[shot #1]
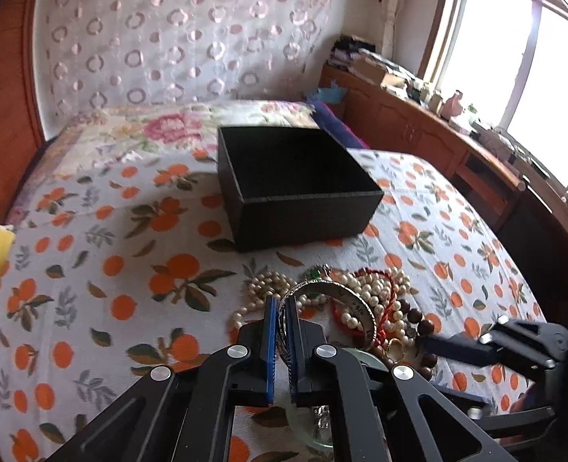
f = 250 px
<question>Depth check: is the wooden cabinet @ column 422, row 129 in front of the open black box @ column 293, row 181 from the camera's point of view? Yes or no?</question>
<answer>no</answer>
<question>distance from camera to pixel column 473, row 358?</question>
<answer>It's roughly 10.7 centimetres from the lens.</answer>
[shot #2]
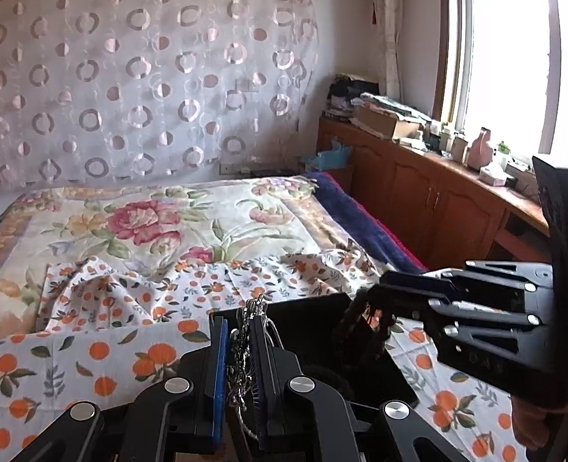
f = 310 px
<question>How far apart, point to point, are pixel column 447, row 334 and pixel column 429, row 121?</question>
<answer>roughly 193.2 centimetres</answer>
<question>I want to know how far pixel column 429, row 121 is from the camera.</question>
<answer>Estimated at 169.7 centimetres.</answer>
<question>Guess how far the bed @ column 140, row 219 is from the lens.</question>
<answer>I'd estimate 99.3 centimetres.</answer>
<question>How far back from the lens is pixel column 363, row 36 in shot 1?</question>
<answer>It's about 166.1 centimetres away.</answer>
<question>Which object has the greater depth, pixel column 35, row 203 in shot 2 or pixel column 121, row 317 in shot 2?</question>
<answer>Farther: pixel column 35, row 203 in shot 2</answer>
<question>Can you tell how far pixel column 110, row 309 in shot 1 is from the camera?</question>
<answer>Roughly 14.4 centimetres from the viewpoint.</answer>
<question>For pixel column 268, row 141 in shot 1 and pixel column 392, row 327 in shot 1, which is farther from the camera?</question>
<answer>pixel column 268, row 141 in shot 1</answer>
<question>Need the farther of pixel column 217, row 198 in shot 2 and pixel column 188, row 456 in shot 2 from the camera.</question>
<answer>Pixel column 217, row 198 in shot 2 is further.</answer>
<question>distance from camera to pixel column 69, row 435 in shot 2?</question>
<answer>4.2 centimetres.</answer>
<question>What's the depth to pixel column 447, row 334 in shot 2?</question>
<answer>Its depth is about 12.9 centimetres.</answer>
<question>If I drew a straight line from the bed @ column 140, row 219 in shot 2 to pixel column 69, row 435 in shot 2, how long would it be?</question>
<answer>Roughly 105.9 centimetres.</answer>
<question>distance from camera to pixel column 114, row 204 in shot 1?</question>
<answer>About 21.4 centimetres from the camera.</answer>
